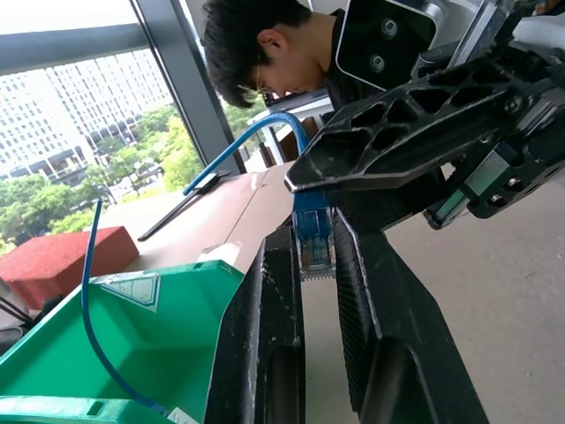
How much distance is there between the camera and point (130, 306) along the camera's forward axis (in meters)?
0.29

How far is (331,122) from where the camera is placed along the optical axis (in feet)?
0.33

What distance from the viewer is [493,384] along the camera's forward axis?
7.41 inches

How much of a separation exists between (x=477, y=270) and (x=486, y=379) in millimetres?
95

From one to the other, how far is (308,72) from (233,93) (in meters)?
0.18

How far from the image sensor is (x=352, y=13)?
0.478ft

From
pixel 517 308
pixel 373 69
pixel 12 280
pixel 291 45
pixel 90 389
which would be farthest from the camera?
pixel 291 45

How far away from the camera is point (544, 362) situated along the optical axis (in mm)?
189

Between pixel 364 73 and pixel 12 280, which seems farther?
pixel 12 280

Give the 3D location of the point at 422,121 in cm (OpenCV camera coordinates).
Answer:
(3.7, -2.4, 9.1)

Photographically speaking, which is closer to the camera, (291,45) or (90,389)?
(90,389)

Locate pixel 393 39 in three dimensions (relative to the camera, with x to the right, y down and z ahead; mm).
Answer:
(46, -73, 146)

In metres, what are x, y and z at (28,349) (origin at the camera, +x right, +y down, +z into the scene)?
(-0.184, 0.099, 0.246)

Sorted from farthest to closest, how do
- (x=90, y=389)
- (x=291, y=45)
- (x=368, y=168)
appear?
(x=291, y=45), (x=90, y=389), (x=368, y=168)

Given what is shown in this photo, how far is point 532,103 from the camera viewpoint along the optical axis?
9.4 centimetres

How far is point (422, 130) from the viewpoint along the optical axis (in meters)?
0.09

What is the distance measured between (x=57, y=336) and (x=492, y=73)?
1.040 ft

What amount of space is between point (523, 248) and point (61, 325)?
1.207 feet

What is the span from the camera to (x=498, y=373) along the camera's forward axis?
0.19m

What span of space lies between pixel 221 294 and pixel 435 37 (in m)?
0.21

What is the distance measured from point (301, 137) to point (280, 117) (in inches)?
1.15

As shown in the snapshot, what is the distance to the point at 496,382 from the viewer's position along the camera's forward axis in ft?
0.62

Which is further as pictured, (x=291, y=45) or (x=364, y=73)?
(x=291, y=45)
